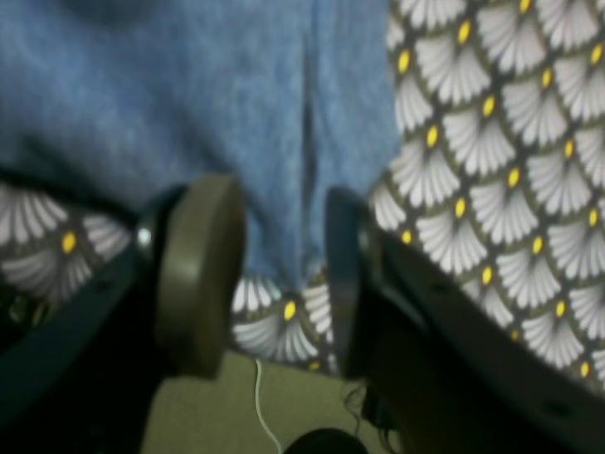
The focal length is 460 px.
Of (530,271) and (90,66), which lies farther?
(530,271)

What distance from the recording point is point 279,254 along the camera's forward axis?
159mm

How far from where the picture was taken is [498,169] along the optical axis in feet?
0.61

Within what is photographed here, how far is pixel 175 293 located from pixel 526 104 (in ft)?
0.54

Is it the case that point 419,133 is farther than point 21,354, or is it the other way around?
point 419,133

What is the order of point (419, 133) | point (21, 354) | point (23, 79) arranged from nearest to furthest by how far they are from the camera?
point (21, 354)
point (23, 79)
point (419, 133)

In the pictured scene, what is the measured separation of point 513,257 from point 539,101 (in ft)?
0.21

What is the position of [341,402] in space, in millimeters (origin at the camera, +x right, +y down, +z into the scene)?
(86, 396, 1009)

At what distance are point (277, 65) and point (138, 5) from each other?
1.78 inches

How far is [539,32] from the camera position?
189mm

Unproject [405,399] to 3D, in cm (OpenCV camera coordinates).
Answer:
(1.9, 3.2, 8.4)

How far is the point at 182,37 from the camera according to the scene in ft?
0.46

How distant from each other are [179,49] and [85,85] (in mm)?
31

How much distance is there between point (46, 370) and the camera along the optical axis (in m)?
0.06

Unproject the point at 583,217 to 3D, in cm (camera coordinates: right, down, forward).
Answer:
(11.7, -0.4, 19.8)

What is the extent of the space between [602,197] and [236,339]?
16.3cm

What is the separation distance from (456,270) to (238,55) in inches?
4.52

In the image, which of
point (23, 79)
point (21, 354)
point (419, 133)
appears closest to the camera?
point (21, 354)

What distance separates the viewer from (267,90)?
0.15 metres

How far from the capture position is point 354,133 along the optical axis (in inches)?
6.44

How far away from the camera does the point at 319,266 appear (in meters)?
0.17

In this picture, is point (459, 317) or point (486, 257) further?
point (486, 257)

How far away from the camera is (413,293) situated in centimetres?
8.1
